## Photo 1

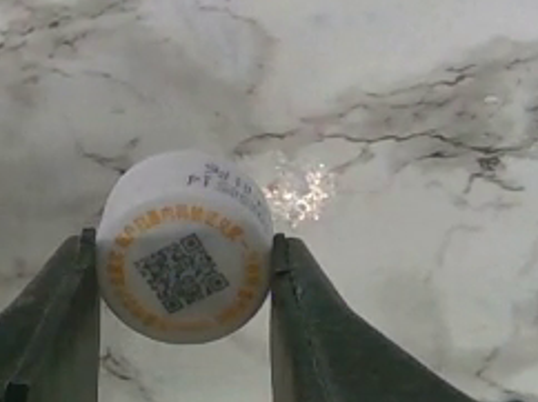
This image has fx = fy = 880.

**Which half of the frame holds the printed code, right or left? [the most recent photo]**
left

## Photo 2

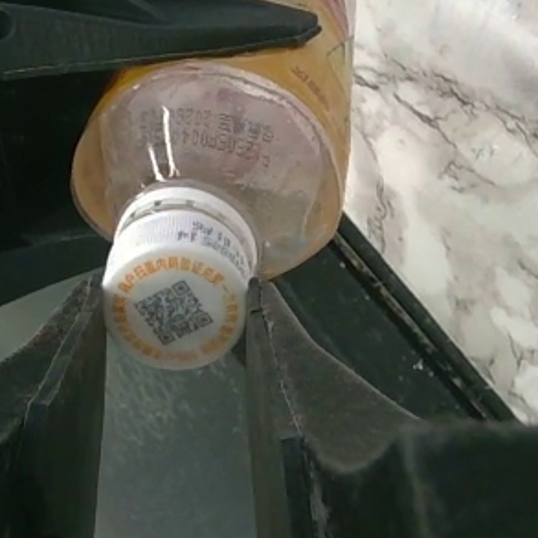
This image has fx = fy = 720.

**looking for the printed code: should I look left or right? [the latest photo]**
left

